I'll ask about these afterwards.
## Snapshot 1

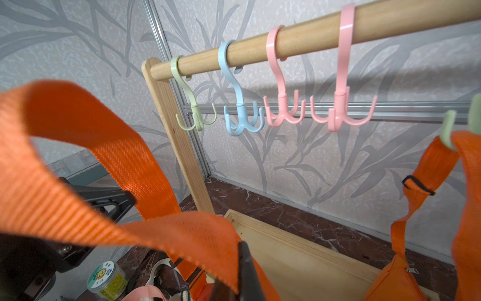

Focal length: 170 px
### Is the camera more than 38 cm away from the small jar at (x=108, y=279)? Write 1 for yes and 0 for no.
1

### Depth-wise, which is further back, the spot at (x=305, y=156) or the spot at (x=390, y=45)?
The spot at (x=305, y=156)

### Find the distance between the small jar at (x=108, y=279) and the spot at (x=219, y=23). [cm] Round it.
Around 83 cm

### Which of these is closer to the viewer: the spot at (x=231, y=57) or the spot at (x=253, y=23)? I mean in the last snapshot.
The spot at (x=231, y=57)

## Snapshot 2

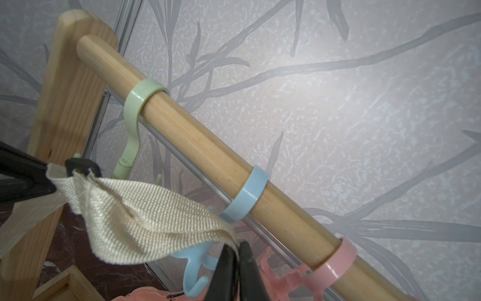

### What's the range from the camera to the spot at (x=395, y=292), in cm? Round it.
Around 11 cm

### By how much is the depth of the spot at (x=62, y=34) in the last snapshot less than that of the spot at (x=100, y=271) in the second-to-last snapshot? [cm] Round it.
40 cm

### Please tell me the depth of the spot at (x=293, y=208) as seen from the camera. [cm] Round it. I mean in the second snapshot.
Around 12 cm

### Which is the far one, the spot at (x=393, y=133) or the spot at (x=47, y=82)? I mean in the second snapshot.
The spot at (x=393, y=133)

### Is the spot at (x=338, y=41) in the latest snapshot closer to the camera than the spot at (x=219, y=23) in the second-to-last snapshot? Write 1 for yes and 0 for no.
1

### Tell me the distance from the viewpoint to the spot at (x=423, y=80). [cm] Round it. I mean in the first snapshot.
Around 35 cm

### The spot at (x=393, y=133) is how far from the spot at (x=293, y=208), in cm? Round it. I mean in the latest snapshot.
Around 35 cm

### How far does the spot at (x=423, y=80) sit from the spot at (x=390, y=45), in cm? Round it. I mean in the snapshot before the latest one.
Around 9 cm

